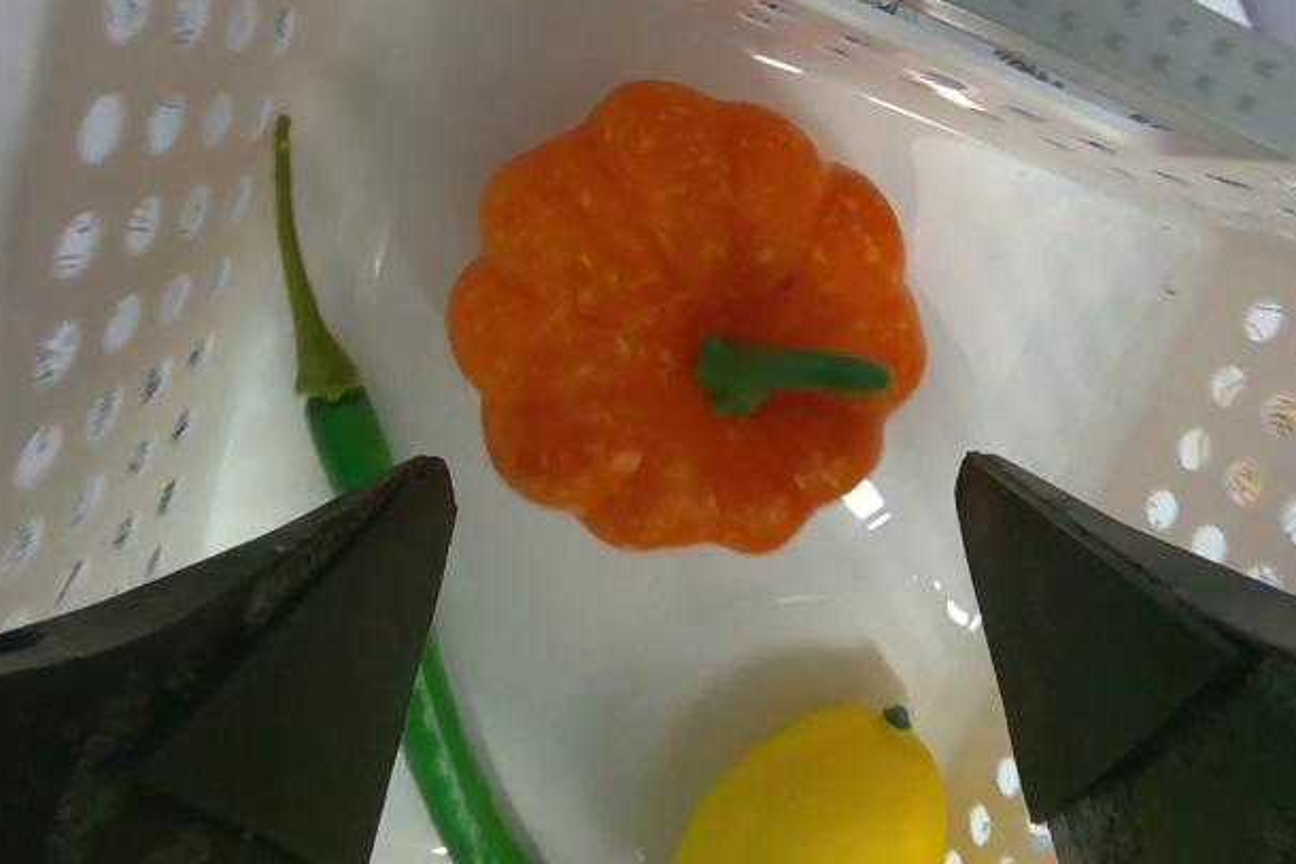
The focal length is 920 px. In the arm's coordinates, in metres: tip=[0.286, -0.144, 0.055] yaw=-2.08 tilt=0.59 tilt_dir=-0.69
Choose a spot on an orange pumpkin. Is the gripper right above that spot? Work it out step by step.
Orange pumpkin: pixel (680, 315)
Where the gripper would land: (702, 477)
Error right in the image ~ -0.003 m
Error up in the image ~ 0.026 m
Image right, in the arm's axes = (cos(yaw), sin(yaw)) = (cos(-2.08), sin(-2.08)) = (-0.487, -0.873)
Image up, in the arm's axes = (-sin(yaw), cos(yaw)) = (0.873, -0.487)
Move = error right * image right + error up * image up = -0.003 * (-0.487, -0.873) + 0.026 * (0.873, -0.487) = (0.024, -0.010) m
Target = tip + move = (0.286, -0.144) + (0.024, -0.010) = (0.310, -0.154) m
Distance to move = sqrt(0.024**2 + (-0.010)**2) = 0.026 m
Lined up (within 0.02 m)? 0.026 >= 0.02, so no
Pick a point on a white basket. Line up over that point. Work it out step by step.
White basket: pixel (502, 18)
Where the gripper would land: (702, 477)
Error right in the image ~ -0.032 m
Error up in the image ~ 0.074 m
Image right, in the arm's axes = (cos(yaw), sin(yaw)) = (cos(-2.08), sin(-2.08)) = (-0.487, -0.873)
Image up, in the arm's axes = (-sin(yaw), cos(yaw)) = (0.873, -0.487)
Move = error right * image right + error up * image up = -0.032 * (-0.487, -0.873) + 0.074 * (0.873, -0.487) = (0.080, -0.008) m
Target = tip + move = (0.286, -0.144) + (0.080, -0.008) = (0.366, -0.152) m
Distance to move = sqrt(0.080**2 + (-0.008)**2) = 0.080 m
Lined up already (within 0.02 m)? 0.080 >= 0.02, so no
